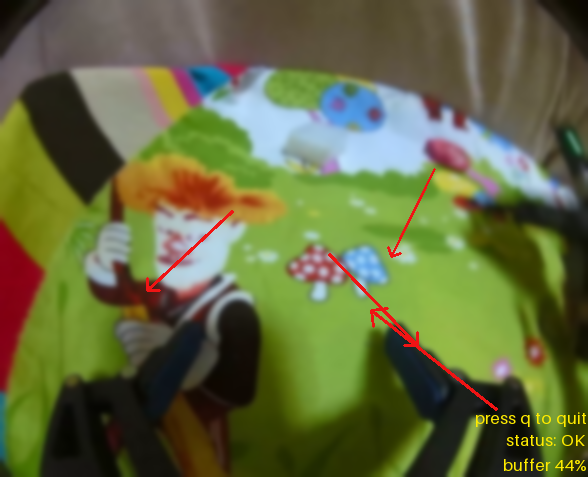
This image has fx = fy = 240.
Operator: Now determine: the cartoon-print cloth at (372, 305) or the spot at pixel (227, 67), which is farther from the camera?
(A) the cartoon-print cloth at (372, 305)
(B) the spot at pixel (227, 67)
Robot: (B) the spot at pixel (227, 67)
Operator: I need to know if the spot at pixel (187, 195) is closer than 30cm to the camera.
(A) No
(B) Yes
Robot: (B) Yes
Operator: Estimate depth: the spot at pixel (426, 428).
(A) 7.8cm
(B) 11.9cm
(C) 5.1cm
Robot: (A) 7.8cm
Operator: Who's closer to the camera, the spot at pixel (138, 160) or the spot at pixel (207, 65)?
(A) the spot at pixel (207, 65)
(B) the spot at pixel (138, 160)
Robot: (B) the spot at pixel (138, 160)
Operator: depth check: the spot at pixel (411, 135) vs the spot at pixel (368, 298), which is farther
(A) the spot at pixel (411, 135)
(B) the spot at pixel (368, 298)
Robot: (A) the spot at pixel (411, 135)
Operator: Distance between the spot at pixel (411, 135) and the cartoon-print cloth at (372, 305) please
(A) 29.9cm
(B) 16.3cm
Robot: (A) 29.9cm
